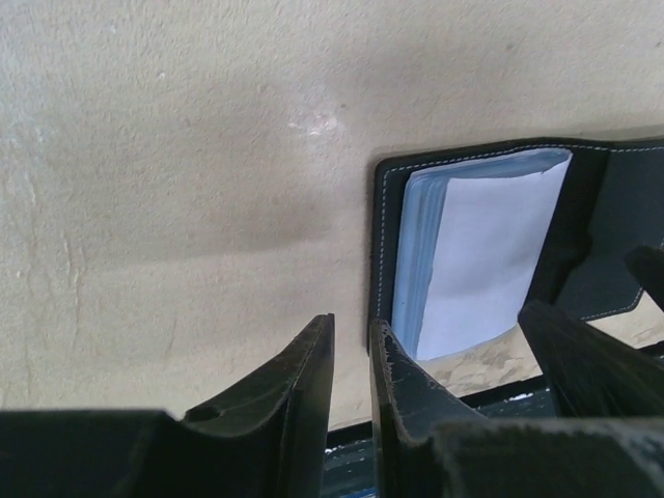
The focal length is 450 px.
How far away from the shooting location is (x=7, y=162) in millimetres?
132

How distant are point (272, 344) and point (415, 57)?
0.131 metres

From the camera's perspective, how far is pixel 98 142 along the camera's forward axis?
134 millimetres

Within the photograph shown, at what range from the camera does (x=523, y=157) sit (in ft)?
0.549

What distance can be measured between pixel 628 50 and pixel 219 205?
163 millimetres

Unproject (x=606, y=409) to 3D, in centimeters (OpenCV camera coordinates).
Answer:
(8.2, 4.8, 12.5)

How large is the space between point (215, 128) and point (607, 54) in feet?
0.476

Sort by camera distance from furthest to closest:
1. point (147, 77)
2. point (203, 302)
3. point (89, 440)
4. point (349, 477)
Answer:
point (349, 477)
point (203, 302)
point (147, 77)
point (89, 440)

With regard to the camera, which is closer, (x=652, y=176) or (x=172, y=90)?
(x=172, y=90)

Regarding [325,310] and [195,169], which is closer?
[195,169]

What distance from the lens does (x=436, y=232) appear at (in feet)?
0.554

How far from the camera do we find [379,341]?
11.4 cm

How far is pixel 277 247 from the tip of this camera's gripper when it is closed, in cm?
4.4

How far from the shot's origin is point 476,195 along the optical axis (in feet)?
0.537

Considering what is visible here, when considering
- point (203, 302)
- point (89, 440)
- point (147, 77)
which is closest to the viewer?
point (89, 440)

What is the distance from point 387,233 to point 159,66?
9.2cm

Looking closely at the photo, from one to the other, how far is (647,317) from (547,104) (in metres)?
0.206

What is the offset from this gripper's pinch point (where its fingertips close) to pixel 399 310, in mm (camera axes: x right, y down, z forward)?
(23, 1, 42)

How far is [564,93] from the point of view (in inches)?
6.45

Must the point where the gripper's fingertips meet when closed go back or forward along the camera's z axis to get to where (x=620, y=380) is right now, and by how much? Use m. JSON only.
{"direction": "back", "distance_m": 0.030}

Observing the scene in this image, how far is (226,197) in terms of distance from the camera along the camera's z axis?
0.506 ft

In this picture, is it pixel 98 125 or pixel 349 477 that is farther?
pixel 349 477

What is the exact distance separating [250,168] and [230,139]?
1.2cm

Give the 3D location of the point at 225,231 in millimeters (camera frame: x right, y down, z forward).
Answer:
(-37, -6, 161)

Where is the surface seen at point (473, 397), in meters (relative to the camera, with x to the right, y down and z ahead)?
(0.091, 0.095, 0.277)

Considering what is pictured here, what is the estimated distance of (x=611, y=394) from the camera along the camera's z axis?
122 mm

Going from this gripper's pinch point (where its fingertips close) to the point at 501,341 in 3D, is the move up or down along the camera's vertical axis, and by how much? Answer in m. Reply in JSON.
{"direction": "down", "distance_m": 0.028}
